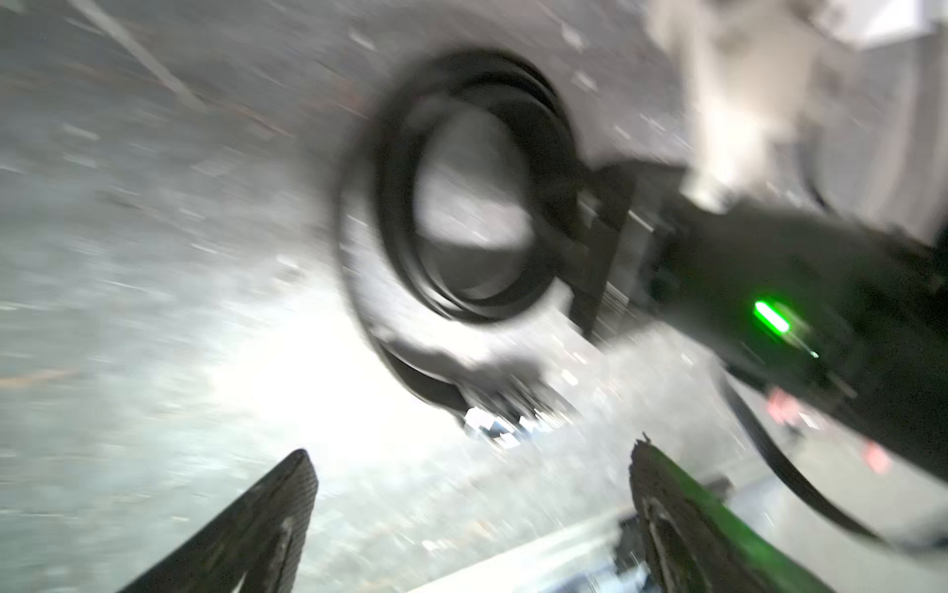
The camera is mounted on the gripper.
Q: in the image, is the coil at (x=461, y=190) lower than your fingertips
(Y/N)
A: N
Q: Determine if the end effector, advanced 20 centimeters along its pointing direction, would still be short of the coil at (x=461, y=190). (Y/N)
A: N
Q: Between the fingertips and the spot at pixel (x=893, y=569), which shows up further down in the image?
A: the spot at pixel (x=893, y=569)
